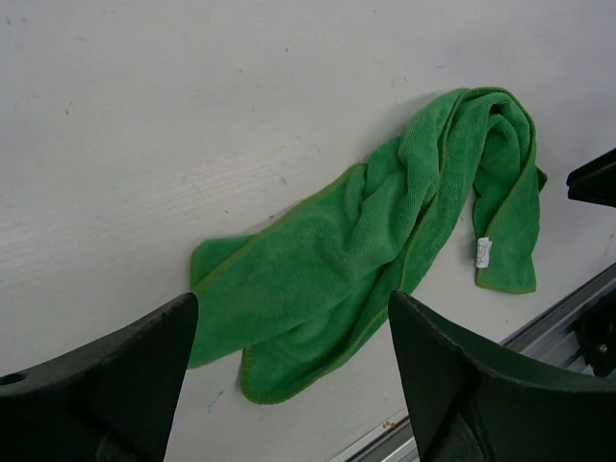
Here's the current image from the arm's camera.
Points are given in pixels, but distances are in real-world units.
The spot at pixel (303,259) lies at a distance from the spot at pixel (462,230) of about 0.177 m.
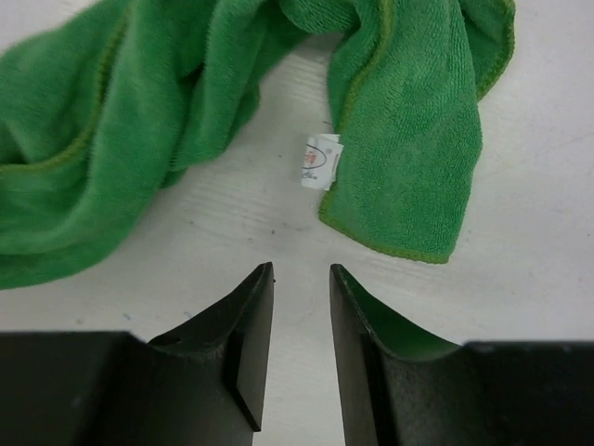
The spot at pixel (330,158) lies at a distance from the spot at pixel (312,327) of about 0.103 m.
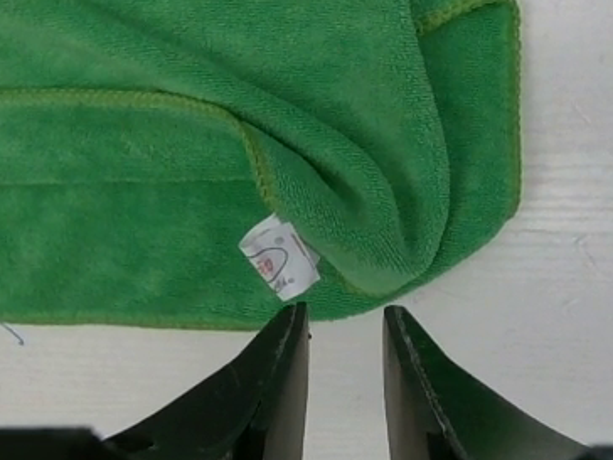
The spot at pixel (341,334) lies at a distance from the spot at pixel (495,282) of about 0.063 m.
